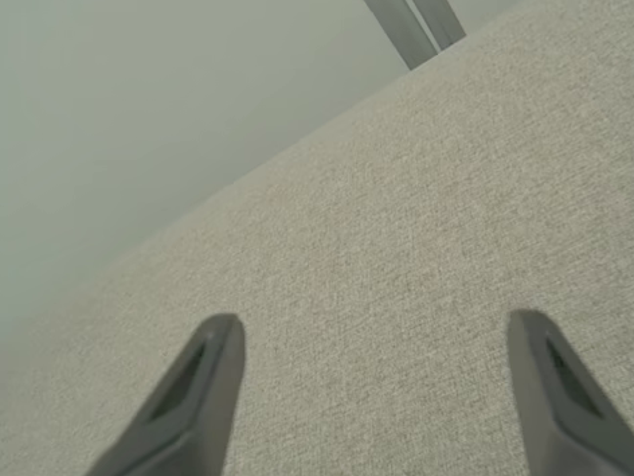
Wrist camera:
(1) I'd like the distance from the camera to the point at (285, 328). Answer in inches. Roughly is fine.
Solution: 12 in.
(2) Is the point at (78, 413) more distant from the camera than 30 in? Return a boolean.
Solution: False
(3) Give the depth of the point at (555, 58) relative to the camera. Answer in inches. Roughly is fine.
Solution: 13 in.
